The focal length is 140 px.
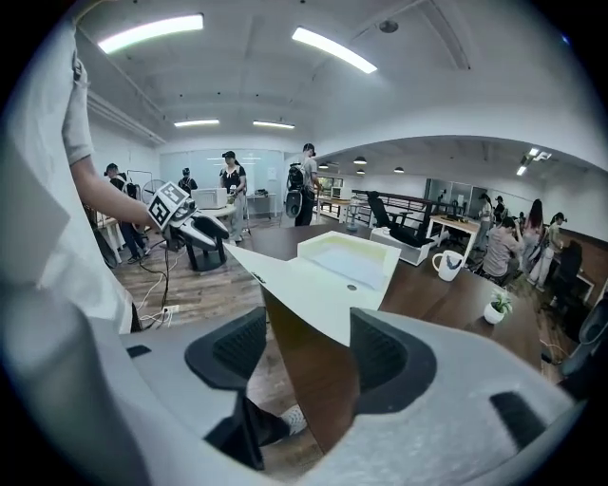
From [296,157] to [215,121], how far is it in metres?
3.013

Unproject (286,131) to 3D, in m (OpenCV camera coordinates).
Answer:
(-0.700, -3.940, 4.469)

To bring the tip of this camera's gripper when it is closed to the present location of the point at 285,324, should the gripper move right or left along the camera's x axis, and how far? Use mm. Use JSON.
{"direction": "left", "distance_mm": 34}

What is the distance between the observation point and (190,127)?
3.289 m

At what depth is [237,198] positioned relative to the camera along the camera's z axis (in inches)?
80.97

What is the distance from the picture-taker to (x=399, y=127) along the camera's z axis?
2.094 m

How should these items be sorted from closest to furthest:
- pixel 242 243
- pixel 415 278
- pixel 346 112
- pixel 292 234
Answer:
pixel 415 278, pixel 292 234, pixel 242 243, pixel 346 112

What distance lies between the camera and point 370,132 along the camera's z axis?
271.7cm

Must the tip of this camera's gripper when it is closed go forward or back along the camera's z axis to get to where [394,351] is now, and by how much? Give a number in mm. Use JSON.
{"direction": "back", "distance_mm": 59}

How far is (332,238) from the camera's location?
58.3 cm

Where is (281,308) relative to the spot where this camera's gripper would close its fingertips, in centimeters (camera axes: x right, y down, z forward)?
(-4.8, 10.5, 19.9)

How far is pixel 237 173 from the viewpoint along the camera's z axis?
1914mm

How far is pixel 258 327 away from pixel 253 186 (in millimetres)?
5400

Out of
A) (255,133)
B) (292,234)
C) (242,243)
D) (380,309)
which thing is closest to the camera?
(380,309)

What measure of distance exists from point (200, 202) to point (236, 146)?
379.3cm

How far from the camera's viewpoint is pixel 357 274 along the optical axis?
41.4cm

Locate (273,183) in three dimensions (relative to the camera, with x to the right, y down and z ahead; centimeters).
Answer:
(-119.9, -205.1, 500.1)

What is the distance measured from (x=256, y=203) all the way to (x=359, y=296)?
484.4cm

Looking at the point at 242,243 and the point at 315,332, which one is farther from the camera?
the point at 242,243

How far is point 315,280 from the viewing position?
398 mm

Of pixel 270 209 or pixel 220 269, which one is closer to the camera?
pixel 220 269

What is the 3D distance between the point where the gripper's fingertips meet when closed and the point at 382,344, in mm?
68

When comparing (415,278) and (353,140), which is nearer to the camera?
(415,278)

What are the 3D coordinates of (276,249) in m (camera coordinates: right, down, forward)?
(-0.125, 0.044, 0.610)

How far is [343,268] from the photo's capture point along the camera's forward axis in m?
0.452

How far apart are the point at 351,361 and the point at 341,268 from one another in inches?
11.27

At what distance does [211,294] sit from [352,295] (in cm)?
151.5
